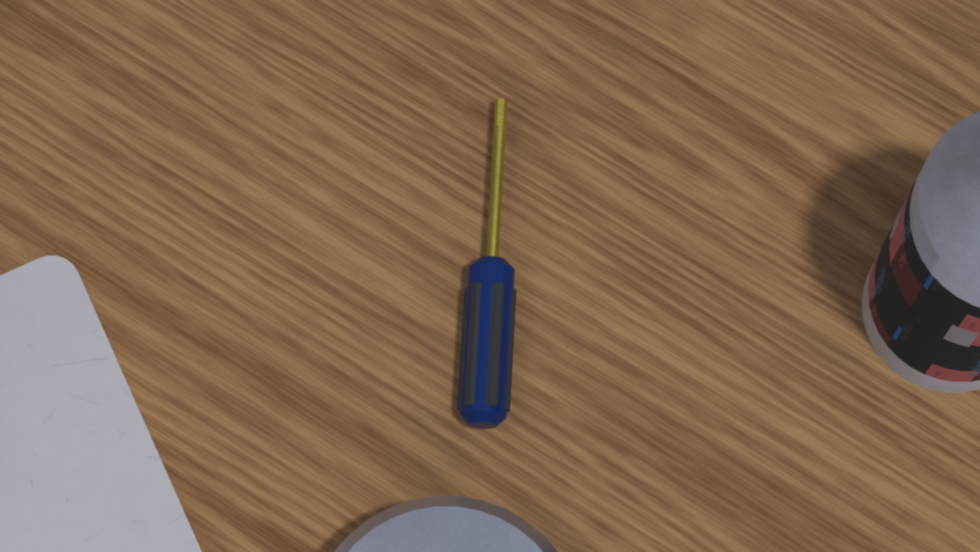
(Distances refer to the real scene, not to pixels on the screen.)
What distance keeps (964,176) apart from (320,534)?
23.9 centimetres

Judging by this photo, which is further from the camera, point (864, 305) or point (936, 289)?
point (864, 305)

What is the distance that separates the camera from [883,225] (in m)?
0.736

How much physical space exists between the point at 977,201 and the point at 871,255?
5.35 inches

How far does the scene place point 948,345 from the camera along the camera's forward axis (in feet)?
2.198

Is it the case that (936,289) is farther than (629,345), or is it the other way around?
(629,345)

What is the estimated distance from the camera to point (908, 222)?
2.091ft

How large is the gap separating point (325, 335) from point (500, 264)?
0.063m

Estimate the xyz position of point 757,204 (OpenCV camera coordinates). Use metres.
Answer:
(0.089, -0.024, 0.739)

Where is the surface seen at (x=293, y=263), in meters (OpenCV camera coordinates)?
(-0.065, -0.004, 0.736)

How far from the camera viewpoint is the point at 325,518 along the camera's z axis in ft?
2.335

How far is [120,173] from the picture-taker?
746 mm

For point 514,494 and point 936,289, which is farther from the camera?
point 514,494

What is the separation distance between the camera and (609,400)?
721 millimetres

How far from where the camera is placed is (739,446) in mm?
716

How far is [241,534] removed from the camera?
711 millimetres

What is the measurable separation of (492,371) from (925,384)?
140 mm
